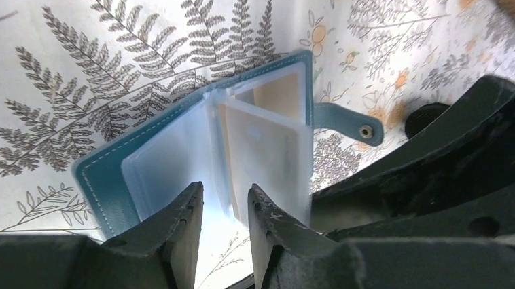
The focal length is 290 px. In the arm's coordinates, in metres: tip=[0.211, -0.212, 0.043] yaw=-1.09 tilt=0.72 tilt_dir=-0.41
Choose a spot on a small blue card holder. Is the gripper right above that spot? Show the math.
Small blue card holder: at (98, 171)
Going straight down, the gripper lands at: (200, 169)
Error right in the picture ≈ -0.055 m
Error up in the picture ≈ 0.021 m
Picture right, in the arm's axes = (cos(yaw), sin(yaw)) = (cos(-1.09), sin(-1.09)) = (0.462, -0.887)
Picture up, in the arm's axes = (-sin(yaw), cos(yaw)) = (0.887, 0.462)
Move = error right * picture right + error up * picture up = -0.055 * (0.462, -0.887) + 0.021 * (0.887, 0.462) = (-0.007, 0.058) m
Goal = tip + move = (0.211, -0.212) + (-0.007, 0.058) = (0.204, -0.154) m
Length of the move = sqrt((-0.007)^2 + 0.058^2) = 0.058 m
Lined up (within 0.02 m)? 0.058 >= 0.02, so no
